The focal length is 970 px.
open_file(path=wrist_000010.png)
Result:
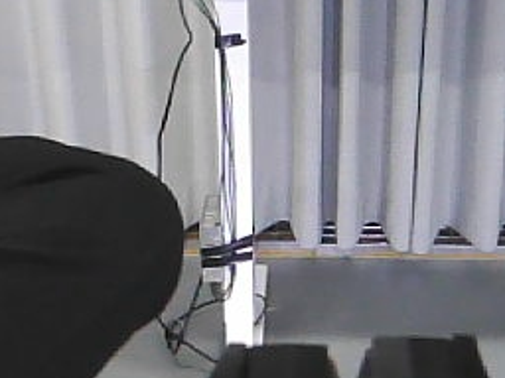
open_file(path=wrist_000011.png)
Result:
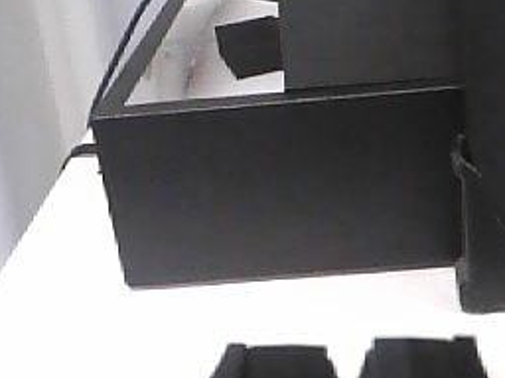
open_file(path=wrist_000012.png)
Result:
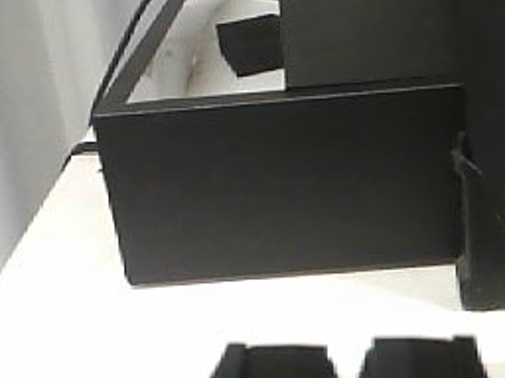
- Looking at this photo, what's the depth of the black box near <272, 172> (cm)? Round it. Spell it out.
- thirty-six centimetres
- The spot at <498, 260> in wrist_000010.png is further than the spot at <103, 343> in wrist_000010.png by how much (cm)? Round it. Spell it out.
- one hundred eighteen centimetres
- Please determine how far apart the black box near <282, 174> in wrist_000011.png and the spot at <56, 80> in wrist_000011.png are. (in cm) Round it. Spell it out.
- eighty-three centimetres
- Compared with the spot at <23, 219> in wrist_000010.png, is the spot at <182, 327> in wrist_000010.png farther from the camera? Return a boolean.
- true
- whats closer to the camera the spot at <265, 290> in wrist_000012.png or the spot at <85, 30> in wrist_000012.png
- the spot at <265, 290> in wrist_000012.png
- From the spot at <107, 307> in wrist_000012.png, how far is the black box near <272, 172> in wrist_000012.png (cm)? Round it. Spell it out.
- eight centimetres
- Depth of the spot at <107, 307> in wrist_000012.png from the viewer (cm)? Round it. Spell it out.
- thirty-eight centimetres
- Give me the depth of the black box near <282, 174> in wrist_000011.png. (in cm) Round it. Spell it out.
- thirty-six centimetres
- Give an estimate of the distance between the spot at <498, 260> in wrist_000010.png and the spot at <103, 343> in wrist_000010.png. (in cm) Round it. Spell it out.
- one hundred thirty-three centimetres
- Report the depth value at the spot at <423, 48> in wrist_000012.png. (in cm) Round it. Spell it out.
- thirty-five centimetres
